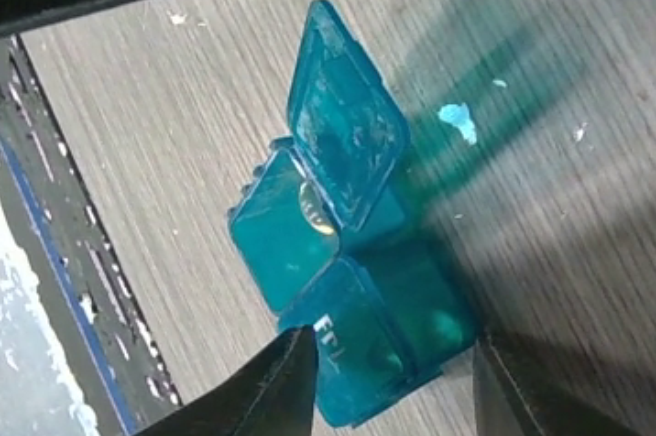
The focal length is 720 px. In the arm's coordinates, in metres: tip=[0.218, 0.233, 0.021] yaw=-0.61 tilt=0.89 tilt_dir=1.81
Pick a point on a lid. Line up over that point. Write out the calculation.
Lid: at (347, 123)
Where the gripper would land: (393, 345)
Gap right in the image: about 0.006 m (measured parallel to the ground, though from here the point appears left of the landing spot)
Gap up in the image: about 0.048 m
Image right, in the arm's axes = (cos(yaw), sin(yaw)) = (cos(-0.61), sin(-0.61)) = (0.820, -0.573)
Image up, in the arm's axes = (-sin(yaw), cos(yaw)) = (0.573, 0.820)
Move = gap right * image right + gap up * image up = 0.006 * (0.820, -0.573) + 0.048 * (0.573, 0.820) = (0.032, 0.036) m
New position = tip + move = (0.218, 0.233) + (0.032, 0.036) = (0.250, 0.269) m
Distance to move = sqrt(0.032^2 + 0.036^2) = 0.048 m
Lined up before the move (within 0.02 m)? 0.048 >= 0.02, so no
